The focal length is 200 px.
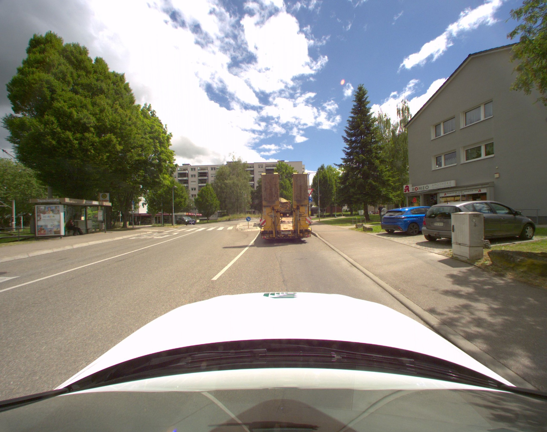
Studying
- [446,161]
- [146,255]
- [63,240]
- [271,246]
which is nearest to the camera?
[146,255]

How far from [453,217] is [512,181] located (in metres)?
13.2

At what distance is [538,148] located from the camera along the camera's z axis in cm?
1231

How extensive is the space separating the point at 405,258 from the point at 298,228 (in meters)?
4.89

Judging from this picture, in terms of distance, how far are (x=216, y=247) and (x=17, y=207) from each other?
269 feet

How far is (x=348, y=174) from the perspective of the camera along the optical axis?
23567 mm

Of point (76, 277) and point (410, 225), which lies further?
point (410, 225)

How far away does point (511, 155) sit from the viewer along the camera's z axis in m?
13.4

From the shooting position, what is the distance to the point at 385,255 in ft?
21.7

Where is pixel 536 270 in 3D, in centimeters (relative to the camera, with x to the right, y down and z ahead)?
(497, 106, 392)

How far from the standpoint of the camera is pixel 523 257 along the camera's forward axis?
4.15m

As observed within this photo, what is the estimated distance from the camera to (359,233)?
12.4 metres

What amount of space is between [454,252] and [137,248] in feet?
39.7

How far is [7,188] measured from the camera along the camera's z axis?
183 feet

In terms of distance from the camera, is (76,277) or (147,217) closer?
(76,277)

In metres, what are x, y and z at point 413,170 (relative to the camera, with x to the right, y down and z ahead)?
(13.72, -4.37, 20.65)

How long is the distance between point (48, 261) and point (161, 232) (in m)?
12.4

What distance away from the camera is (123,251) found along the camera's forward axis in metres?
8.83

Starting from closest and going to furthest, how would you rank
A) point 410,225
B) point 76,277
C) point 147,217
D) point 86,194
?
point 76,277
point 410,225
point 86,194
point 147,217

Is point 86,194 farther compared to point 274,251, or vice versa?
point 86,194

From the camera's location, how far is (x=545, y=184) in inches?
474

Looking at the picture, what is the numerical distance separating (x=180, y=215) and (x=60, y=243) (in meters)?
57.5

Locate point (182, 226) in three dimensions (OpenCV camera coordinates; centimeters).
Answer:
(-1249, 153, 2690)
